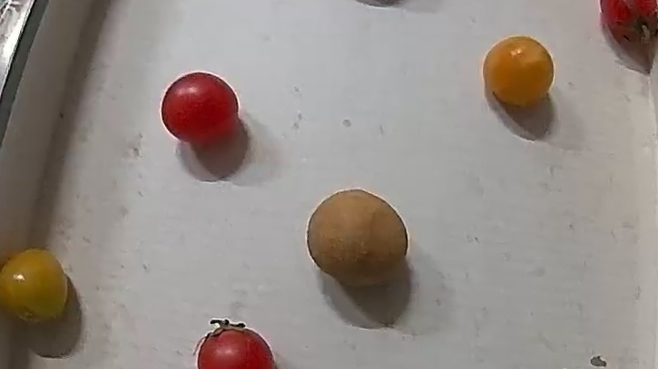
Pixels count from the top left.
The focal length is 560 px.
**Tell me which way the red cherry tomato located at (x=201, y=106) should move sideways to be centred in the frame.**
right

**Quick check: is the red cherry tomato located at (x=201, y=106) narrow enough for fingers that open to 5 cm?**
Yes.

